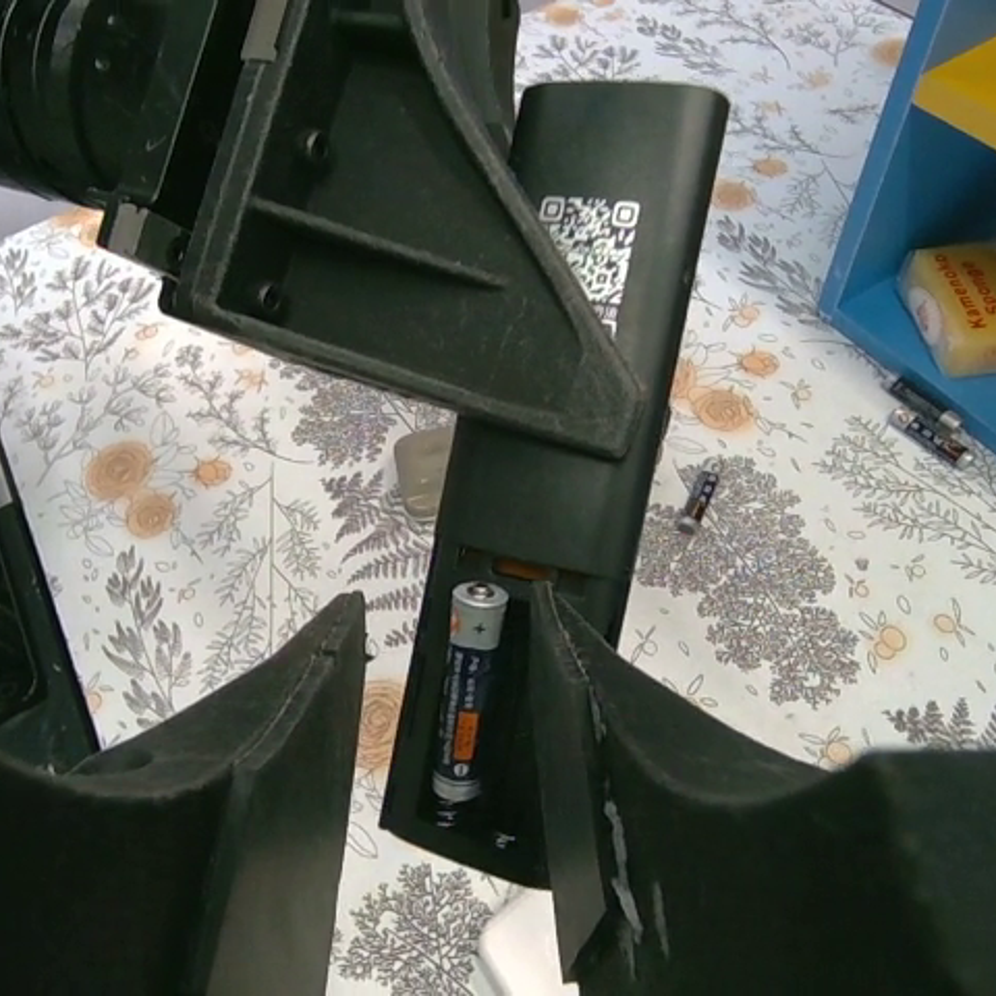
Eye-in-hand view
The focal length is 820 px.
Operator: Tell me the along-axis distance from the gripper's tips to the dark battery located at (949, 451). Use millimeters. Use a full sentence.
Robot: The approach-axis offset between the TCP and the dark battery located at (949, 451) is 192 mm.
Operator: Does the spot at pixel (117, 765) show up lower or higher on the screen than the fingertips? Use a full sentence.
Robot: The spot at pixel (117, 765) is lower in the photo.
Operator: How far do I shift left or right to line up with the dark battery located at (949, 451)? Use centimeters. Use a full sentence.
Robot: Seen from the wrist camera, the dark battery located at (949, 451) is offset from the fingertips by 24.0 cm to the right.
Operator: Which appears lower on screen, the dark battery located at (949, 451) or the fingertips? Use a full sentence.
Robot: The fingertips are lower in the image.
